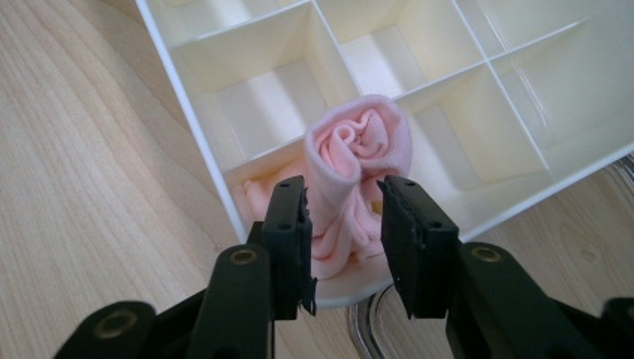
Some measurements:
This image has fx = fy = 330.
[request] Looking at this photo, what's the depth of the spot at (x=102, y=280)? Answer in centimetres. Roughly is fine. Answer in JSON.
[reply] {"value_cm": 16}
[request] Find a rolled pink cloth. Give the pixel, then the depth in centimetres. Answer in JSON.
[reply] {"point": [359, 142], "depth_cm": 13}
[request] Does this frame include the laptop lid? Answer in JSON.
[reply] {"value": false}
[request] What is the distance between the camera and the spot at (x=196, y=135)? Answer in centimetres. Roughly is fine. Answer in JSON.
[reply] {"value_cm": 10}
